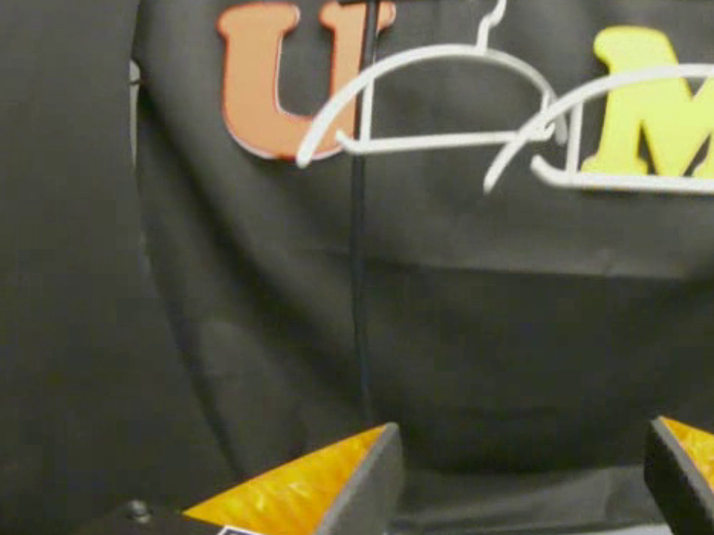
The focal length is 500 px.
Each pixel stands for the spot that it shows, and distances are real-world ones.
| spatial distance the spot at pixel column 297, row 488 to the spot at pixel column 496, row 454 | 0.896 m |
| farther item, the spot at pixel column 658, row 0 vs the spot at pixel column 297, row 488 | the spot at pixel column 658, row 0 |
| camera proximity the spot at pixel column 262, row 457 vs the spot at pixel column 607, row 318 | the spot at pixel column 607, row 318 |
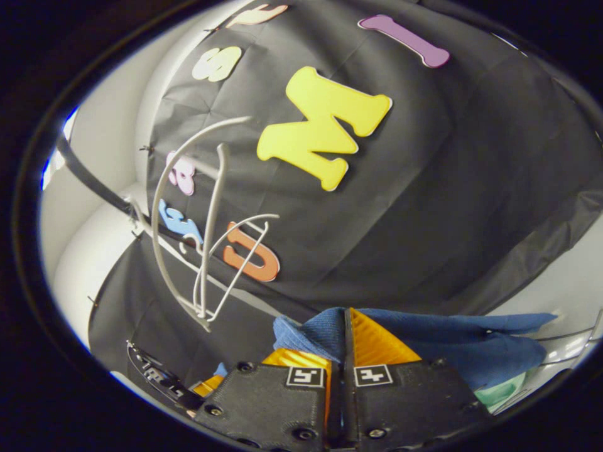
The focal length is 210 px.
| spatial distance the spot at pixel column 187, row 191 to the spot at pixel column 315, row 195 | 0.517 m |
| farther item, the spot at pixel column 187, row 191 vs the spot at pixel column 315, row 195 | the spot at pixel column 187, row 191 |
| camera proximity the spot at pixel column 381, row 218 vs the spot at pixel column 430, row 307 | the spot at pixel column 381, row 218 |
